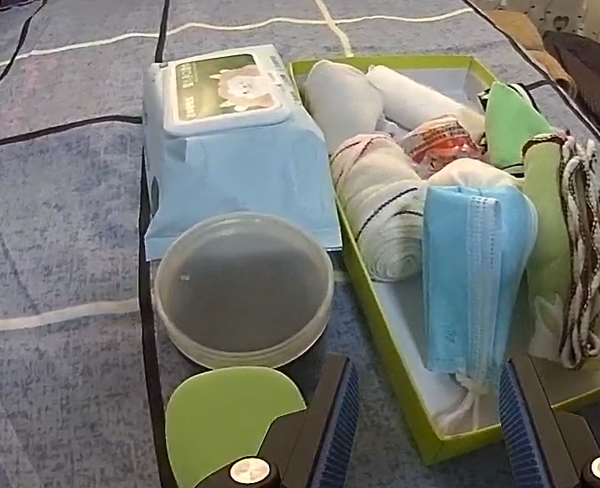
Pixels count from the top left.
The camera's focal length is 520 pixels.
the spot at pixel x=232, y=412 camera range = 0.159 metres
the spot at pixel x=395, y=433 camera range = 0.212 metres
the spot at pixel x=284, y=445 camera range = 0.088 metres
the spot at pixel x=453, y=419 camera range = 0.211 metres
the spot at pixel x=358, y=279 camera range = 0.241 metres
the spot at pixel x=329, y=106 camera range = 0.300 metres
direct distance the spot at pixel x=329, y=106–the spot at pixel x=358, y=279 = 0.115 metres
